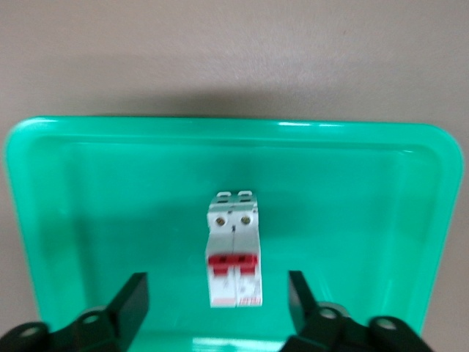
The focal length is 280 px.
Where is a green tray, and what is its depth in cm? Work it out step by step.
Position in the image: (411, 191)
Endpoints: (21, 234), (446, 234)
Apparent span = 446 − 21 = 425 px
True span ≈ 32.9 cm
Distance from the camera = focal length × true span ÷ apparent span = 280 × 32.9 ÷ 425 = 21.7 cm
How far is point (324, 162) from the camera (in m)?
0.23
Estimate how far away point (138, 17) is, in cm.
20.1
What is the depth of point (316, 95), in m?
0.21
